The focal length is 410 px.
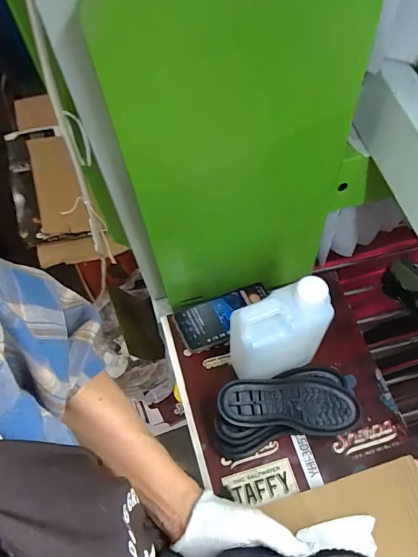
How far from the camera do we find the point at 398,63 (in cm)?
49.6

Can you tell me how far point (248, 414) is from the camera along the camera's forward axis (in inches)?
21.52

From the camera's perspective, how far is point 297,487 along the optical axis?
1.759 ft

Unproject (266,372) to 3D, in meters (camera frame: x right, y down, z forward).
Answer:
(0.089, 0.148, 0.569)

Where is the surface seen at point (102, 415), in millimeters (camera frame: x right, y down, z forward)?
(-94, 132, 364)

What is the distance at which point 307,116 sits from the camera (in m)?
0.481

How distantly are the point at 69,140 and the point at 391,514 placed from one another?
26.28 inches

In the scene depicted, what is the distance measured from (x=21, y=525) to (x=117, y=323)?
1.296m

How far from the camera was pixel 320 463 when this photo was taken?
0.552 metres

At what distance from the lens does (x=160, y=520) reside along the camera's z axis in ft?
1.128

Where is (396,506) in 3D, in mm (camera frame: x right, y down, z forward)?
(278, 339, 500)

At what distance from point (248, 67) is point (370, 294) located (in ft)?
1.615

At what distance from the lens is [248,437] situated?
21.76 inches

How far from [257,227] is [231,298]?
122 mm

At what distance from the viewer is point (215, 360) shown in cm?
66.6

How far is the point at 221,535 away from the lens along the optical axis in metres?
0.312

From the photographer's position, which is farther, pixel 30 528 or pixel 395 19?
pixel 395 19

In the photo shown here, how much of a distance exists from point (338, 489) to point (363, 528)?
62 mm

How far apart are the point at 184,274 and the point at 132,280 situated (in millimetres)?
786
